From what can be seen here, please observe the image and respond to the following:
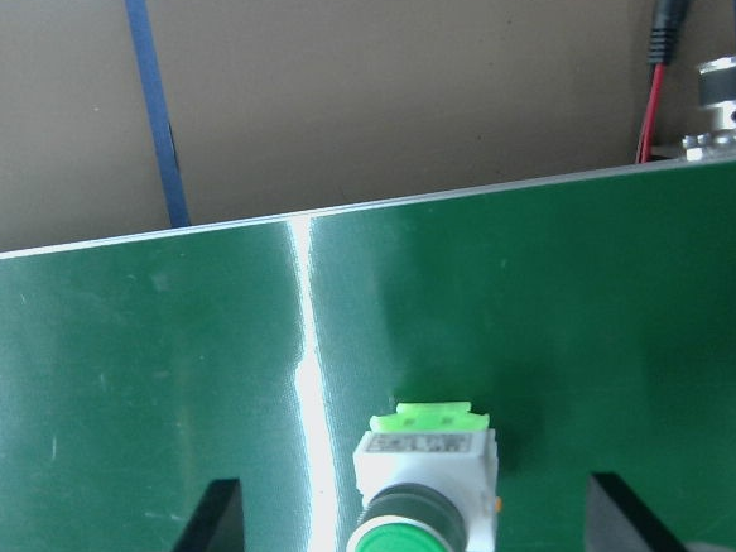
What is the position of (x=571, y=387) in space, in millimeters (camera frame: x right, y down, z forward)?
(62, 34, 178)

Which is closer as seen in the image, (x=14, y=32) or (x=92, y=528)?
(x=92, y=528)

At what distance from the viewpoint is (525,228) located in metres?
0.173

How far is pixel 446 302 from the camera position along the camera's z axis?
0.183 m

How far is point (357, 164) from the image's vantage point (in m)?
0.251

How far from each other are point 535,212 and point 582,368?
0.162ft

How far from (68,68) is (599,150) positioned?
243 millimetres

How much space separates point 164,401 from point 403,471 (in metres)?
0.099

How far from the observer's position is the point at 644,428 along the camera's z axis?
17.5cm

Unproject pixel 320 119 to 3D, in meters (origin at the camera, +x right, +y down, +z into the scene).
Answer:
(-0.021, -0.068, 0.252)

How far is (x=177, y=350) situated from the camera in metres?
0.211

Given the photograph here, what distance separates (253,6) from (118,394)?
0.169 meters

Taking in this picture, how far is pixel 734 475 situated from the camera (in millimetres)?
171

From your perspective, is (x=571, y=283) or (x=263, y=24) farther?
(x=263, y=24)

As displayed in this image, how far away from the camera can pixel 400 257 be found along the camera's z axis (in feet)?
0.604

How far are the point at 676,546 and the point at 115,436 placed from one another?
193 millimetres

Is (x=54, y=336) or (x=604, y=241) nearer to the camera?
(x=604, y=241)

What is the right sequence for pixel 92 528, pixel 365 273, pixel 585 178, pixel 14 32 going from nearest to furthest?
1. pixel 585 178
2. pixel 365 273
3. pixel 92 528
4. pixel 14 32

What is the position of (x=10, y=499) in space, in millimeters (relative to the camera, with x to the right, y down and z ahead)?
(-150, 94, 245)

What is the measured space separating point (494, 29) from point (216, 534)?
0.201 metres

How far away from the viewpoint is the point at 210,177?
0.886ft

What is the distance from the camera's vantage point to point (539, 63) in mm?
226

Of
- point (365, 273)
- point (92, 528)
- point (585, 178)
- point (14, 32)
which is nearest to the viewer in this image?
point (585, 178)
